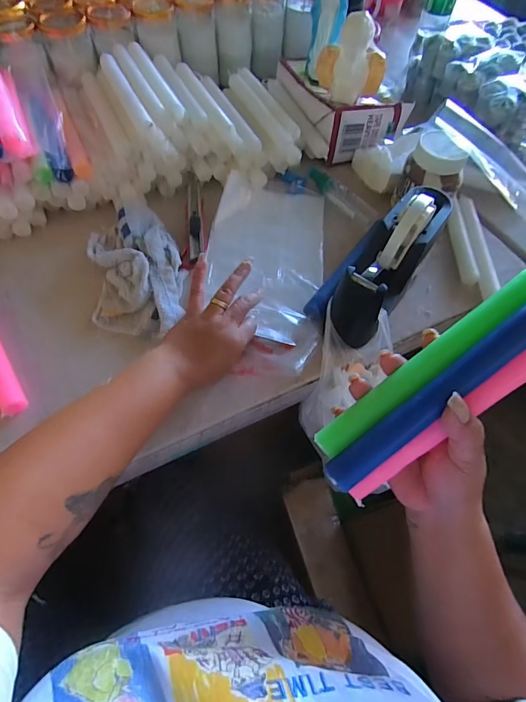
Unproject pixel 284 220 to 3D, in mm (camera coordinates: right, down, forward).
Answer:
(32, -194, 556)

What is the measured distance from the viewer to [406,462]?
0.26 meters

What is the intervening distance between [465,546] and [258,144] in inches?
20.80

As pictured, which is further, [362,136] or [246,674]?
[362,136]

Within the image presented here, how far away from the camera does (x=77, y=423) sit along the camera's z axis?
285mm

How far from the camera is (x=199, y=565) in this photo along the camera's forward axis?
0.44 meters

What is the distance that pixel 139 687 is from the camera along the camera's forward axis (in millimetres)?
206

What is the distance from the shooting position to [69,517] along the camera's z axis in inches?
10.40

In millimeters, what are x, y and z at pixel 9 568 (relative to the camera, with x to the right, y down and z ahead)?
(-156, 133, 229)

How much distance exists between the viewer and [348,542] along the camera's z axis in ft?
2.79

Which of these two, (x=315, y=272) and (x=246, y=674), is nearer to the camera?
(x=246, y=674)

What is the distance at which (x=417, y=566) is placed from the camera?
311 mm

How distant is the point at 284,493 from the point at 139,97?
2.541 feet

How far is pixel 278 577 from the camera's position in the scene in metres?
0.44

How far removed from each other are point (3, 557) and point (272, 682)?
17.3 centimetres

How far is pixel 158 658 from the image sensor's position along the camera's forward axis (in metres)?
0.22

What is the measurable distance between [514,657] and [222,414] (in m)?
0.31

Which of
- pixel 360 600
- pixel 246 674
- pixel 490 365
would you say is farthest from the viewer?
pixel 360 600

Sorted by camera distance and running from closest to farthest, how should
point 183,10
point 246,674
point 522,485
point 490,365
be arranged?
point 246,674, point 490,365, point 183,10, point 522,485

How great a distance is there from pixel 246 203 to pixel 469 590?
525mm

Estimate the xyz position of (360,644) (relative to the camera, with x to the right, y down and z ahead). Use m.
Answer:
(0.062, 0.187, 0.239)

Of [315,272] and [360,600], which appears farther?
[360,600]

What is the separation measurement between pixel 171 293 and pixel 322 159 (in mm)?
352
